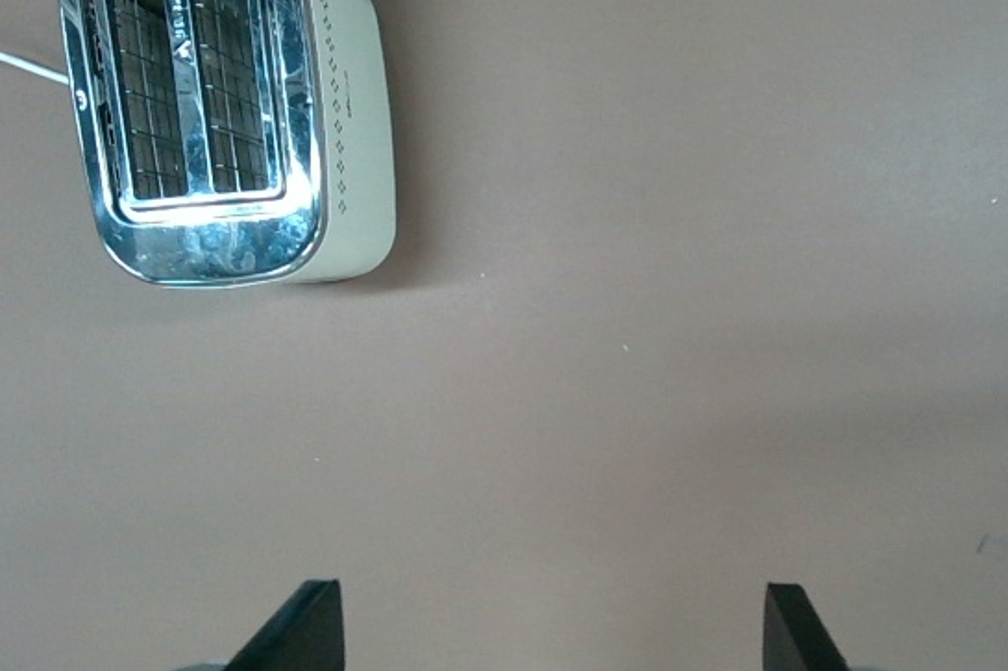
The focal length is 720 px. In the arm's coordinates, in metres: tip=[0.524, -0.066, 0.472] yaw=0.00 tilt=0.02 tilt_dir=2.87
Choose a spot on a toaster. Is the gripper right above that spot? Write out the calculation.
Toaster: pixel (228, 71)
Where the gripper would land: (598, 382)
Gap right in the picture ≈ -0.230 m
Gap up in the picture ≈ 0.227 m
Picture right, in the arm's axes = (cos(yaw), sin(yaw)) = (cos(0.00), sin(0.00)) = (1.000, 0.000)
Picture up, in the arm's axes = (-sin(yaw), cos(yaw)) = (0.000, 1.000)
Move = gap right × picture right + gap up × picture up = -0.230 × (1.000, 0.000) + 0.227 × (0.000, 1.000) = (-0.230, 0.227) m
Target = tip + move = (0.524, -0.066) + (-0.230, 0.227) = (0.294, 0.161) m
Distance to move = √((-0.230)² + 0.227²) = 0.323 m
Lined up (within 0.02 m)? 0.323 ≥ 0.02, so no
